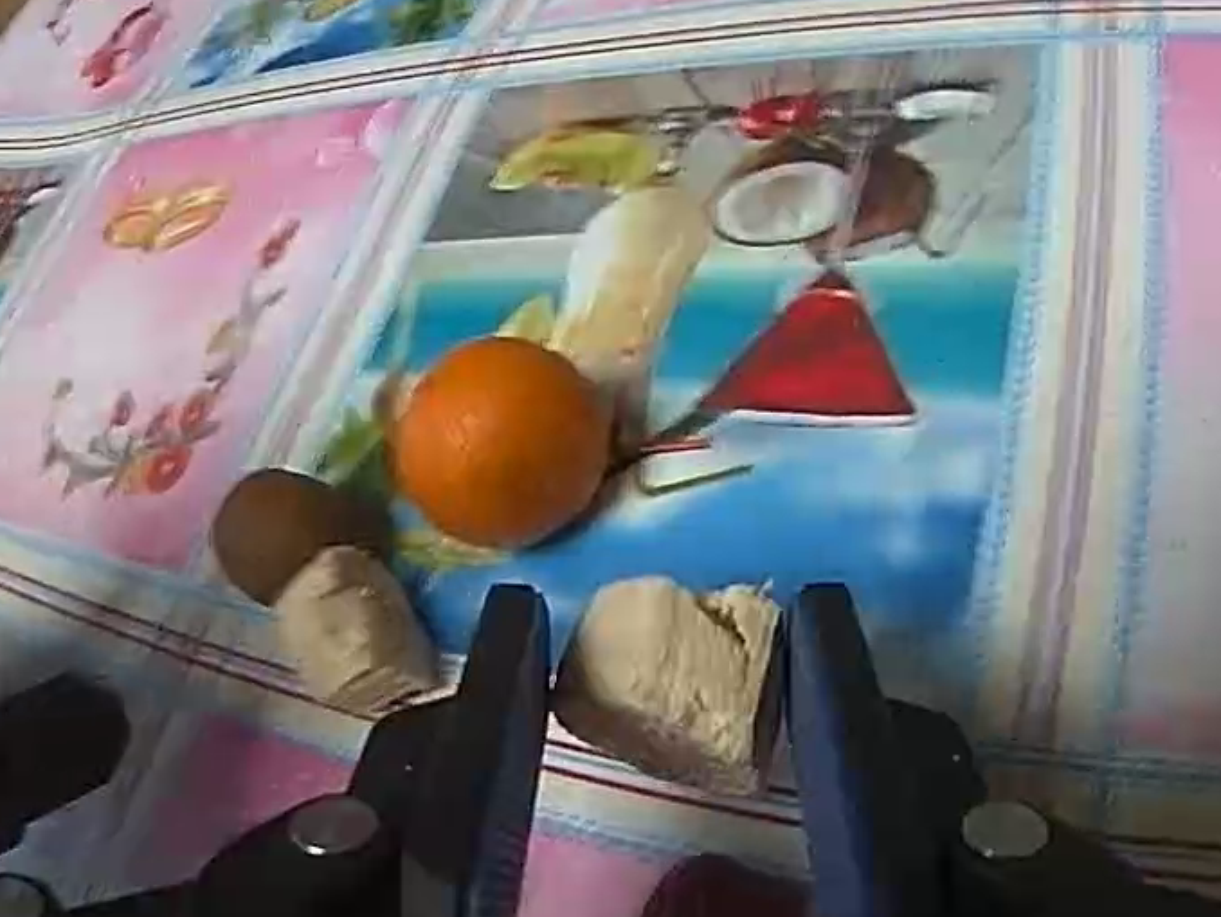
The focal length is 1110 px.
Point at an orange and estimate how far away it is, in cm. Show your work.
Pixel: (506, 427)
Edge pixels: (411, 393), (595, 495)
Size in the image = sqrt((595 - 411)^2 + (495 - 393)^2) = 210 px
True size: about 3.1 cm
Depth = focal length * true size / size in the image = 1110 * 3.1 / 210 = 16.4 cm
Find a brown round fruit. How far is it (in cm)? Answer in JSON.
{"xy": [276, 517], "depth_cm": 16.7}
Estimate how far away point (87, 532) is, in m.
0.218
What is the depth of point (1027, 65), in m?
0.193
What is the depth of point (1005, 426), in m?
0.154
